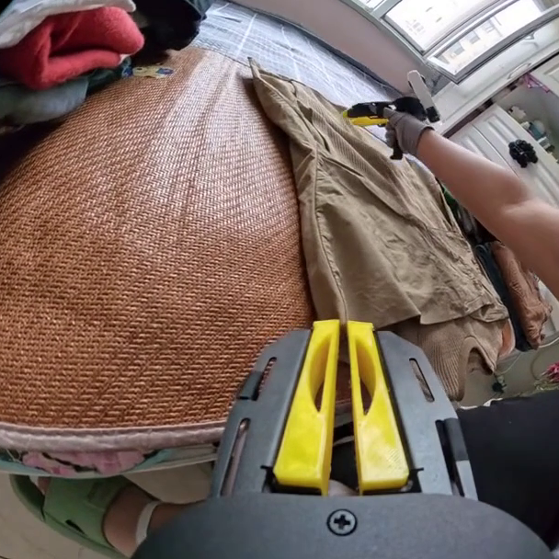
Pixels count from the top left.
> The surface at (x=444, y=279) or the surface at (x=495, y=272): which one is nearer the camera?
the surface at (x=444, y=279)
> Tell me whether the surface at (x=555, y=326) is closer to the camera than the surface at (x=313, y=224). Answer yes or no.
no
> How far is the surface at (x=313, y=224) to the surface at (x=495, y=272), in metres? Roughly is fine.
~1.28 metres
